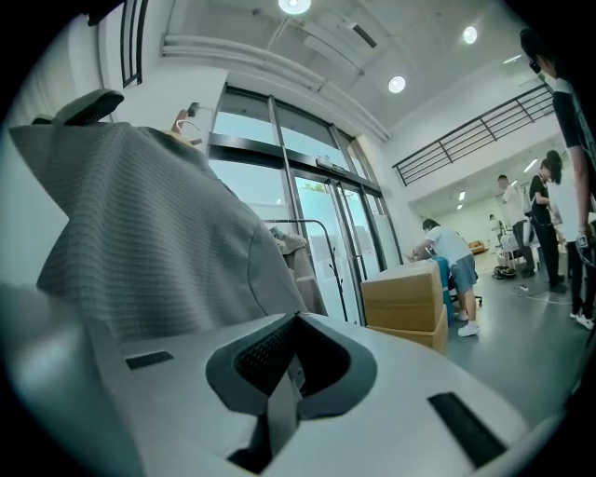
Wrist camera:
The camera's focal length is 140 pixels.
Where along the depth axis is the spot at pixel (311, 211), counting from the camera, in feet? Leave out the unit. 5.7
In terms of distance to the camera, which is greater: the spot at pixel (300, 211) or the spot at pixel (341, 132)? spot at pixel (341, 132)
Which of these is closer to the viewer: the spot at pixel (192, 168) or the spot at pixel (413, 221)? spot at pixel (192, 168)
